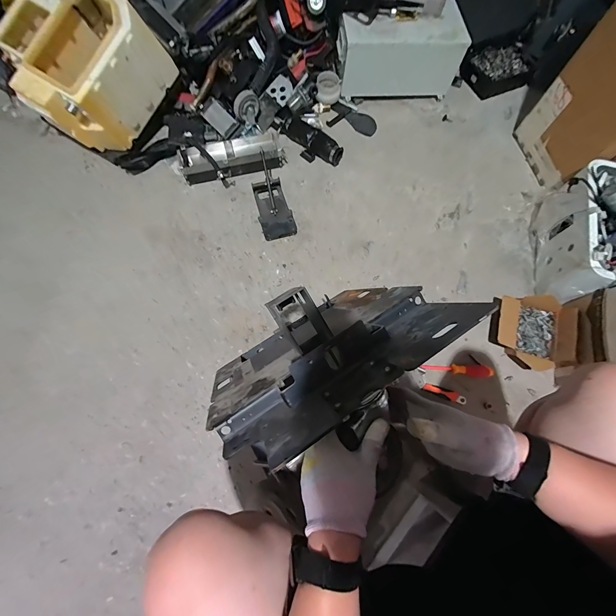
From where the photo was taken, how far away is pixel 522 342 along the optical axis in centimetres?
85.9

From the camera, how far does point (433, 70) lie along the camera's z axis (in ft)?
3.519

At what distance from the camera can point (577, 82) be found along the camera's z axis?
0.857 meters

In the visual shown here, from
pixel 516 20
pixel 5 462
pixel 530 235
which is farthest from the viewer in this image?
pixel 516 20

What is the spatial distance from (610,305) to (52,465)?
1448mm

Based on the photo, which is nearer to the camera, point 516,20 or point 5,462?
point 5,462

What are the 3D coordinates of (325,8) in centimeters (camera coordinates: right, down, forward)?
(6.1, -106.4, 105.5)

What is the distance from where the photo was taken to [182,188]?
3.415ft

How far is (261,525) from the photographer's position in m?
0.367

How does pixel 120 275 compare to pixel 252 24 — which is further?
pixel 252 24

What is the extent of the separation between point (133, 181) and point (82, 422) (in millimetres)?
795

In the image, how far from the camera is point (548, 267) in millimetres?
903

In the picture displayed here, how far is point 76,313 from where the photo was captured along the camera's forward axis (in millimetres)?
949

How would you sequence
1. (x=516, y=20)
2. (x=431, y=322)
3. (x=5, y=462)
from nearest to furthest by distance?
(x=431, y=322)
(x=5, y=462)
(x=516, y=20)

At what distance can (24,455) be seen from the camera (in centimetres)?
76.1

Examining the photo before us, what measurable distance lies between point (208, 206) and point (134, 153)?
33.4cm

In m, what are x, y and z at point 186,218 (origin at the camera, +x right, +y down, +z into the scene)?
(-0.411, -0.303, 1.007)

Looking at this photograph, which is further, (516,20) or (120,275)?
(516,20)

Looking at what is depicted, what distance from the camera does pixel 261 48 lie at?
111.6 cm

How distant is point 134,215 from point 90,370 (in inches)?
20.51

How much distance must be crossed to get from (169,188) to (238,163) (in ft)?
0.854

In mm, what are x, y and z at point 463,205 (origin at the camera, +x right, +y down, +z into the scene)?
(550, -364, 1052)

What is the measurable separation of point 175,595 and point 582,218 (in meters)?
1.165
